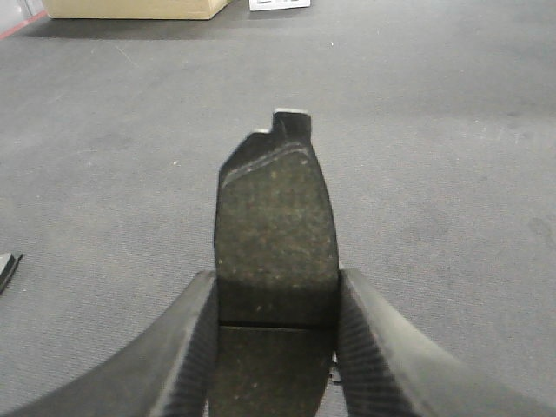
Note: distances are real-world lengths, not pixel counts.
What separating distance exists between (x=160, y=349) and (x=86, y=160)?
0.57 metres

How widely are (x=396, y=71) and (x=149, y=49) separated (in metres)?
0.50

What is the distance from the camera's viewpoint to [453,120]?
1.892 feet

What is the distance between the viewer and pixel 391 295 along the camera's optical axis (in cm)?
37.7

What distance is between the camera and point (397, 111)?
60.8cm

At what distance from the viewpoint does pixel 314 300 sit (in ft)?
0.38

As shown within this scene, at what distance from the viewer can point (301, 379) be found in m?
0.12

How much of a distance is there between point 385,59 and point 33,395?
677 mm

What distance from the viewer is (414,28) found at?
832mm

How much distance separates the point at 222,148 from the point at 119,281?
23.1cm

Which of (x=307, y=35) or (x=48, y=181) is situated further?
(x=307, y=35)

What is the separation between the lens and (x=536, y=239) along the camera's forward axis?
407mm

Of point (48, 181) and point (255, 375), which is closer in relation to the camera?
point (255, 375)

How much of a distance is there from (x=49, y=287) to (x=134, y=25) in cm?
77.1

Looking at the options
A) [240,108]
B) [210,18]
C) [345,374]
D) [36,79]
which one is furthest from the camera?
[210,18]

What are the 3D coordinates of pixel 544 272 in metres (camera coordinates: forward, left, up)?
(0.379, -0.234, -0.068)

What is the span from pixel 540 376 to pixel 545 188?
0.22 meters

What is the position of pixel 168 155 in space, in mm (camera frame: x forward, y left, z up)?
(579, 147, 52)

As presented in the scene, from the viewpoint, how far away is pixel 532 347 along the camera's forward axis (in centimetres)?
32.9

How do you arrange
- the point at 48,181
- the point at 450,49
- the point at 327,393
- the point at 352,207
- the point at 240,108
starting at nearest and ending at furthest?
the point at 327,393 < the point at 352,207 < the point at 48,181 < the point at 240,108 < the point at 450,49

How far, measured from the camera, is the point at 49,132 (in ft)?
2.16

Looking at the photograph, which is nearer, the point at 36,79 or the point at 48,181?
the point at 48,181

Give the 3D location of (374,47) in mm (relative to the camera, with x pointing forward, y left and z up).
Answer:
(784, -178, 269)
